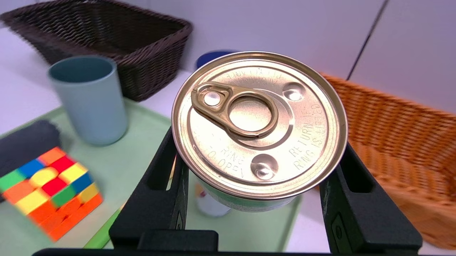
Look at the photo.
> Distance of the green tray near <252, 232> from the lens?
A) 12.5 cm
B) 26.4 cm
B
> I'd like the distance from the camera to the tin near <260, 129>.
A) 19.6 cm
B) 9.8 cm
B
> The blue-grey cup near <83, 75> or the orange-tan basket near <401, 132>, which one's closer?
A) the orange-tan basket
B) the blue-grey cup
B
